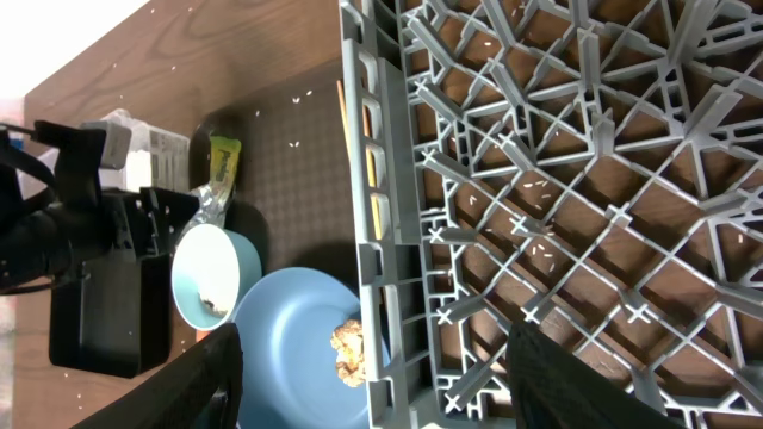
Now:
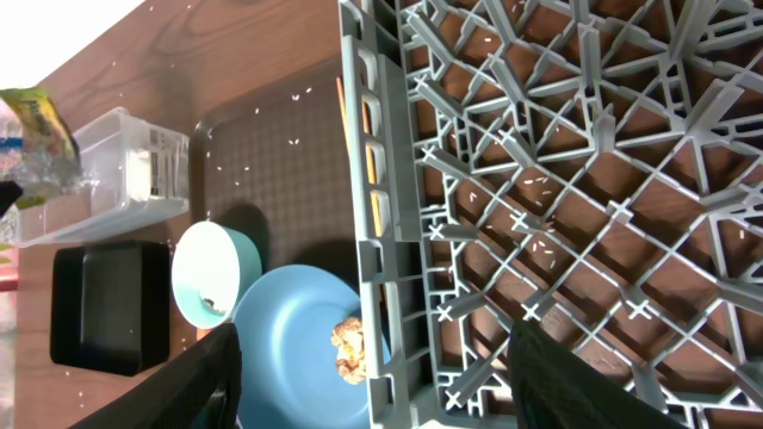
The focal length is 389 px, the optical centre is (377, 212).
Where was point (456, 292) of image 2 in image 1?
[455, 295]
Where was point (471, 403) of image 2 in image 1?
[470, 406]
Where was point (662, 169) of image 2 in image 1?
[661, 174]
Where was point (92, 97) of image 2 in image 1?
[93, 98]
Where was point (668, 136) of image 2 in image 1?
[667, 140]
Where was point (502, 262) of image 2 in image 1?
[502, 266]
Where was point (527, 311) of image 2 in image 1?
[526, 315]
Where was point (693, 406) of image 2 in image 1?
[692, 410]
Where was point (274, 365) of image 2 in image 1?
[274, 367]
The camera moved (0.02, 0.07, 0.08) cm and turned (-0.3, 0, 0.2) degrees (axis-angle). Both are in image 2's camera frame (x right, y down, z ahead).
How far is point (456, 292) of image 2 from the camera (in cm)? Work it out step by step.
In image 1: (455, 295)
Lens distortion: small
Corrected for the turn = (455, 295) rotated by (0.3, 0, -0.2) degrees = (455, 293)
Shift in x = 455 - 456 = -1 px, too small to triangulate
Depth ~ 31.9 cm
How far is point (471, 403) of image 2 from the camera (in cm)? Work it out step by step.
In image 1: (470, 406)
Lens distortion: small
Corrected for the turn = (470, 406) rotated by (0.3, 0, -0.2) degrees = (470, 403)
Shift in x = 470 - 471 = -1 px, too small to triangulate
Depth ~ 31.1 cm
